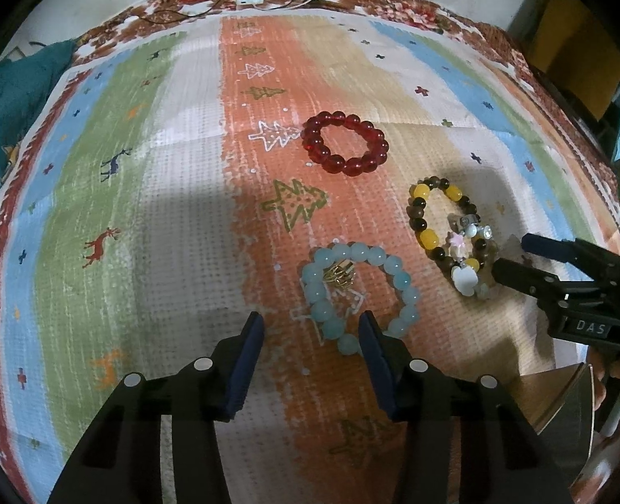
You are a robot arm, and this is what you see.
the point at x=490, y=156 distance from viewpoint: 8.3 inches
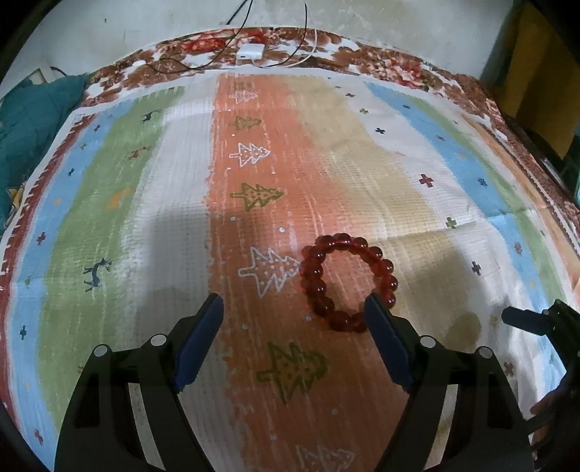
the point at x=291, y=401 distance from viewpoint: 4.1 inches
